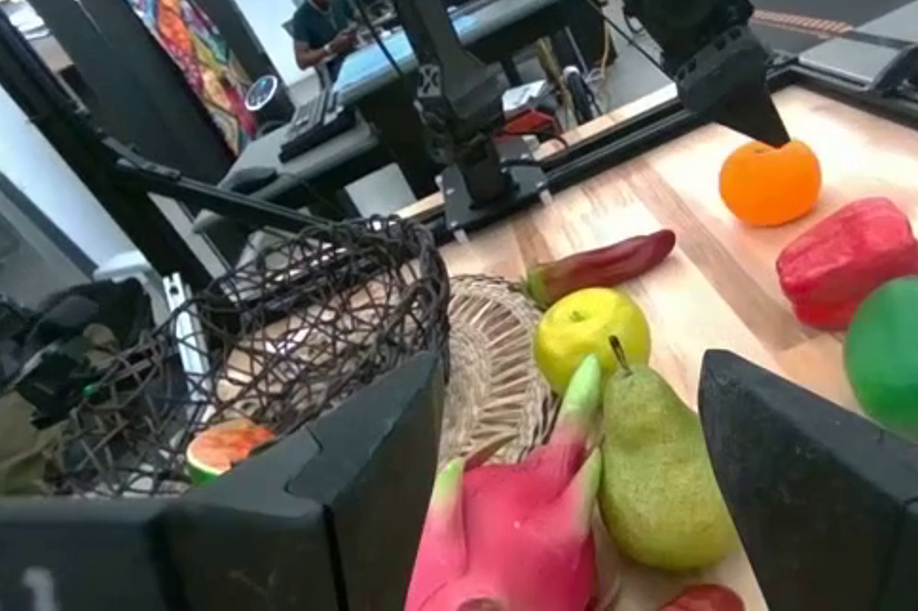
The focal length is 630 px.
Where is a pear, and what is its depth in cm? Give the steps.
Position in the image: (666, 517)
Edge pixels: (617, 370), (684, 570)
Size in pixels = sqrt((684 - 617)^2 + (570 - 370)^2) = 211 px
Physical size: about 9.3 cm
Depth = focal length * physical size / size in pixels = 630 * 9.3 / 211 = 27.8 cm
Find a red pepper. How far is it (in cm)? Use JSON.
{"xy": [860, 249], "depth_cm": 35.3}
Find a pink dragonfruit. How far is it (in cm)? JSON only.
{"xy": [505, 560], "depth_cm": 25.9}
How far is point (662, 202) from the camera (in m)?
0.608
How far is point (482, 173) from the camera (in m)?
0.709
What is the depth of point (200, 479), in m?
0.430
